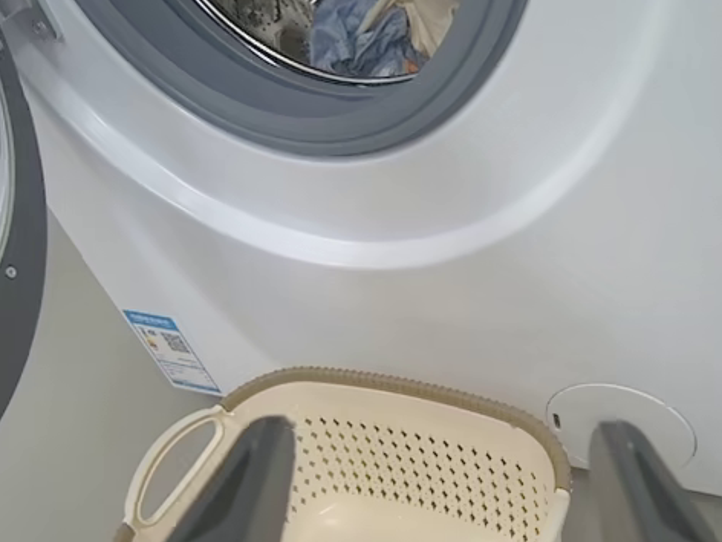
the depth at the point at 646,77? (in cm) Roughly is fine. It's roughly 37 cm from the lens.
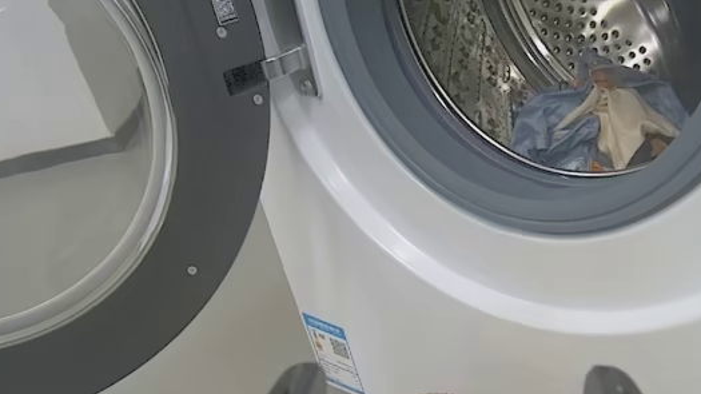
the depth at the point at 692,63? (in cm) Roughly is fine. It's roughly 71 cm from the lens.
